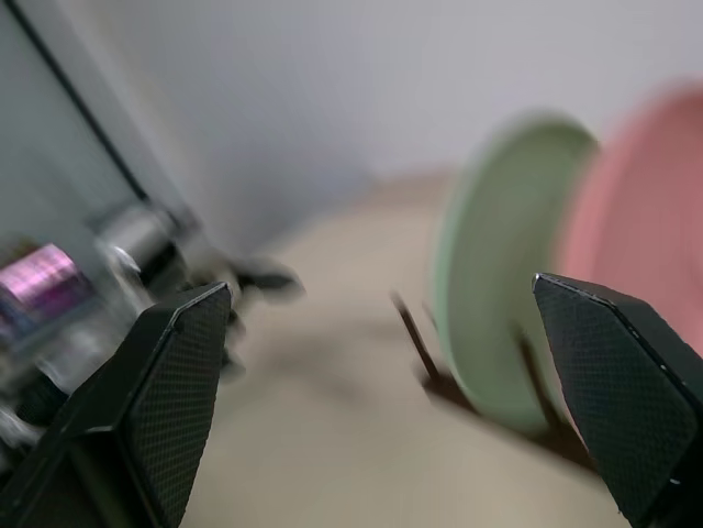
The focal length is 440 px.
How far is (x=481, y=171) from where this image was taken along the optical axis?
8.99 inches

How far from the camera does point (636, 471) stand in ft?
0.222

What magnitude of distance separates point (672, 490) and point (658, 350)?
0.019 m

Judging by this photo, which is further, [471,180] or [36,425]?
[36,425]

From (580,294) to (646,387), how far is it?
0.022m

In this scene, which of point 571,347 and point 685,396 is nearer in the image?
point 685,396

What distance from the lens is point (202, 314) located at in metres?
0.084

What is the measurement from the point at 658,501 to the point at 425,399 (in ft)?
1.085

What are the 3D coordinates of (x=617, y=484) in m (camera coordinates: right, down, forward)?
(0.046, 0.037, 0.073)

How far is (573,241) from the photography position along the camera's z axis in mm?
153

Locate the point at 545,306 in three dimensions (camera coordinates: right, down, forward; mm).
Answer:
(45, 10, 99)

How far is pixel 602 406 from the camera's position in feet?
0.249

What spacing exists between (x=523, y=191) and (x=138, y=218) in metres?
0.267

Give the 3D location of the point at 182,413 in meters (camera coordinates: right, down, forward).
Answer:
(-0.027, 0.025, 0.072)

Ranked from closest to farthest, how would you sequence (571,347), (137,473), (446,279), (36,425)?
(137,473) < (571,347) < (446,279) < (36,425)

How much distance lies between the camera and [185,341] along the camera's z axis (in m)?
0.074

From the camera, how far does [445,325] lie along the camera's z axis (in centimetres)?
22.2

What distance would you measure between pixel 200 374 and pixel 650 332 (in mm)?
77

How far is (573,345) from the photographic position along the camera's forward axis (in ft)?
0.279

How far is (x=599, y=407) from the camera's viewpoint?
0.253 ft

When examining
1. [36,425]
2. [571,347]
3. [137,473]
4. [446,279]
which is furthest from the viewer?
[36,425]

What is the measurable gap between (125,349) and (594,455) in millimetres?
83

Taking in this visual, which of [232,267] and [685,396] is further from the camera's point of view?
[232,267]
